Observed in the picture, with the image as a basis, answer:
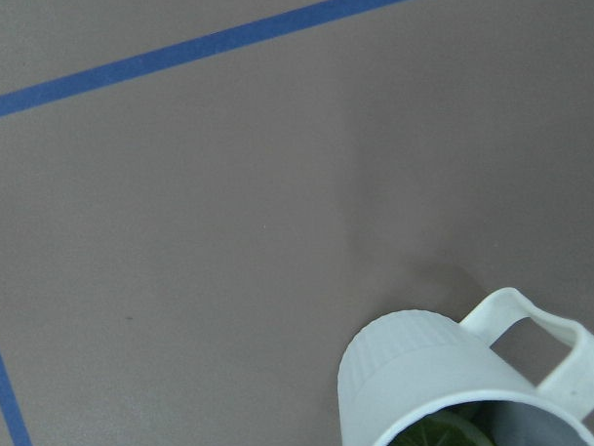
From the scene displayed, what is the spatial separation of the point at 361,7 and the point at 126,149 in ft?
0.436

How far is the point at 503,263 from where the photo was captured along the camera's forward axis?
0.226m

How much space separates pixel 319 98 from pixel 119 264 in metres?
0.131

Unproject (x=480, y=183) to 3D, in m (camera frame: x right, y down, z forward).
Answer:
(0.090, -0.019, 0.222)

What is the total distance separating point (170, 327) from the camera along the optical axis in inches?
9.18

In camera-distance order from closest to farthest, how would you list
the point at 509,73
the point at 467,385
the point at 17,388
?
the point at 467,385 < the point at 509,73 < the point at 17,388

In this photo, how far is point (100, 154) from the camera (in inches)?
8.89

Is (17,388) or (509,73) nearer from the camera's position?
(509,73)

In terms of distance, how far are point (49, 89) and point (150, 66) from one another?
2.04 inches

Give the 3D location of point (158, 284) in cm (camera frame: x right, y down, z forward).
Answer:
(-7.1, 3.1, 23.1)

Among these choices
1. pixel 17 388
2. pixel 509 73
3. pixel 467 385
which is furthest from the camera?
pixel 17 388

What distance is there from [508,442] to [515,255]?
0.086 m

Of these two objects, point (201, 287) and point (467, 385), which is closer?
point (467, 385)

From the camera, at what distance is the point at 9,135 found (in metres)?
0.226

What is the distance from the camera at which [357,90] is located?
0.721 ft

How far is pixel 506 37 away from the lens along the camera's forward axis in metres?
0.216

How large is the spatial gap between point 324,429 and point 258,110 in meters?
0.167

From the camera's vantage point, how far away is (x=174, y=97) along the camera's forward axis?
0.729 ft

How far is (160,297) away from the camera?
23.2 centimetres

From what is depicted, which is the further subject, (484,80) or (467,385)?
(484,80)

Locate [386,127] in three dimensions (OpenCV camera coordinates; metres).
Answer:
(0.044, -0.046, 0.221)

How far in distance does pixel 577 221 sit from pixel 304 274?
0.137 m

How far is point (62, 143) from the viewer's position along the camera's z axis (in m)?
0.226
